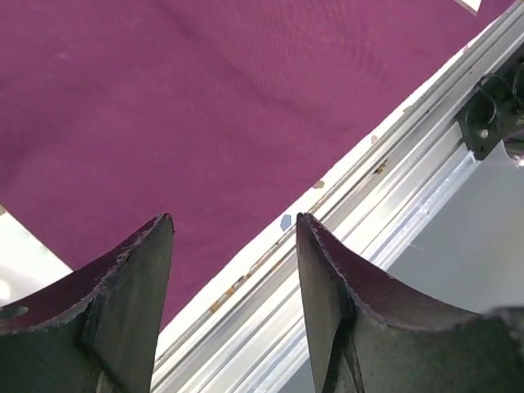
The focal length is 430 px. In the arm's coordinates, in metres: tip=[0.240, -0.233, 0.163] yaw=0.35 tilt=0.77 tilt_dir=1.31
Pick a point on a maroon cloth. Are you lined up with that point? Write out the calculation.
Maroon cloth: pixel (131, 49)
Where the gripper would land, going straight down: (130, 137)
Error right in the image ≈ 0.004 m
Error up in the image ≈ 0.055 m
Image right, in the arm's axes = (cos(yaw), sin(yaw)) = (cos(0.35), sin(0.35)) = (0.939, 0.343)
Image up, in the arm's axes = (-sin(yaw), cos(yaw)) = (-0.343, 0.939)
Move = error right × image right + error up × image up = 0.004 × (0.939, 0.343) + 0.055 × (-0.343, 0.939) = (-0.015, 0.053) m
Goal = tip + move = (0.240, -0.233) + (-0.015, 0.053) = (0.225, -0.180) m
Length of the move = √((-0.015)² + 0.053²) = 0.055 m
Lined up (within 0.02 m)? 0.055 ≥ 0.02, so no
